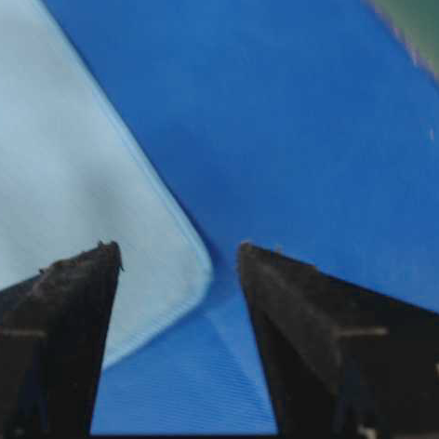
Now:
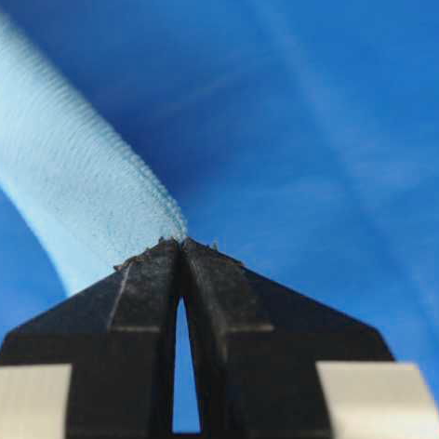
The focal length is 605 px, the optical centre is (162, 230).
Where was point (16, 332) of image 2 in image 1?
on the gripper
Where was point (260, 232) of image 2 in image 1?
hidden
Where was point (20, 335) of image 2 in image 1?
on the gripper
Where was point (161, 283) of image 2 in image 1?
on the gripper
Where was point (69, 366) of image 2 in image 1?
on the gripper
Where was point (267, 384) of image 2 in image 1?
on the gripper
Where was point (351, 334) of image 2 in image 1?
on the gripper
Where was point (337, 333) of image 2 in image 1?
on the gripper
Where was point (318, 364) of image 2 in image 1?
on the gripper
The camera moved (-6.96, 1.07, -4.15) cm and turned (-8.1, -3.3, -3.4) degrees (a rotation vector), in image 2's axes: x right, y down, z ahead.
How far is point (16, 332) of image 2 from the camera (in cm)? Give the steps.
Same point in image 1: it moves with the camera, so can't triangulate
Estimated depth ≈ 8.8 cm
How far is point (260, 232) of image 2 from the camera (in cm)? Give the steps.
Same point in image 1: hidden, so can't triangulate
Estimated depth ≈ 32.2 cm
